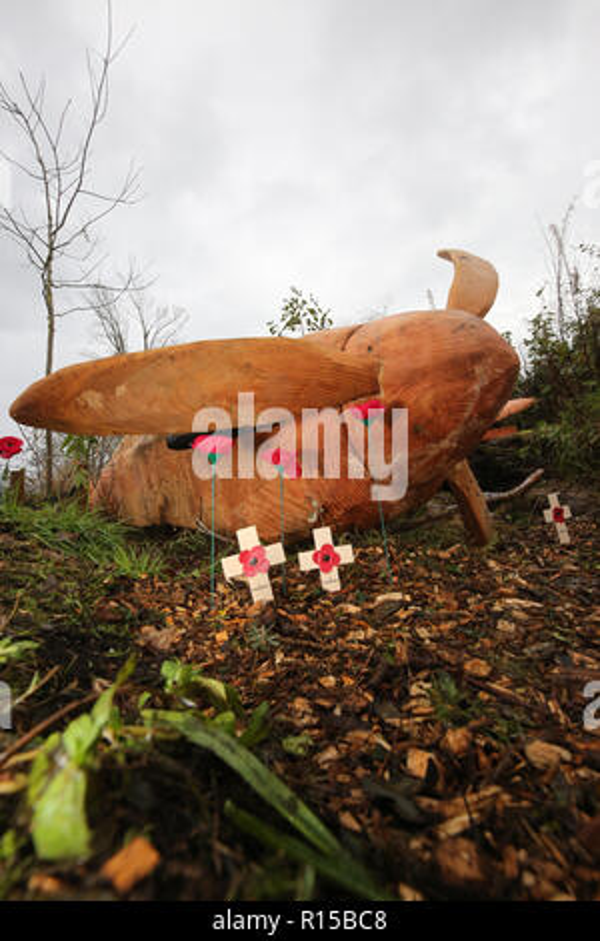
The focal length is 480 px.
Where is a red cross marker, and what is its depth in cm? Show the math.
Location: (253, 563)
Edge pixels: (249, 527), (259, 599)
Apparent size = sqrt((259 - 249)**2 + (599 - 527)**2) = 73 px
Physical size ~ 14.0 cm
Distance = focal length * physical size / apparent size = 480 * 14.0 / 73 = 92.1 cm
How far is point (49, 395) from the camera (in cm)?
99.9
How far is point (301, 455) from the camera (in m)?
1.105
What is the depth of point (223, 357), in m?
0.941
